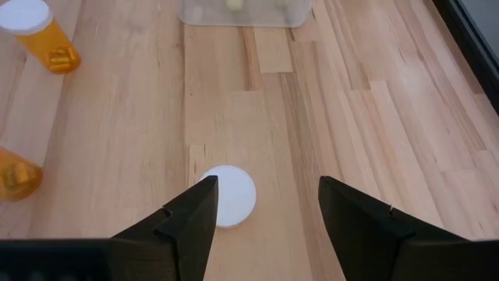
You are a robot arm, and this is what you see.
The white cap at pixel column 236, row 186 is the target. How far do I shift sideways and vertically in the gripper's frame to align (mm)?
The sideways and vertical offset from the gripper's axis to the white cap at pixel column 236, row 186 is 19 millimetres left and 39 millimetres down.
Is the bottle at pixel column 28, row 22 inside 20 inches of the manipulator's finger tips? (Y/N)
Y
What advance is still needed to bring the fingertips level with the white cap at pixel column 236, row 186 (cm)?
The forward distance from the fingertips along the gripper's axis to the white cap at pixel column 236, row 186 is 6.8 centimetres.
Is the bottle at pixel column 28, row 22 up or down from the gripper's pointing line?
For pointing at the bottle at pixel column 28, row 22, the required vertical shift in the gripper's frame is up.
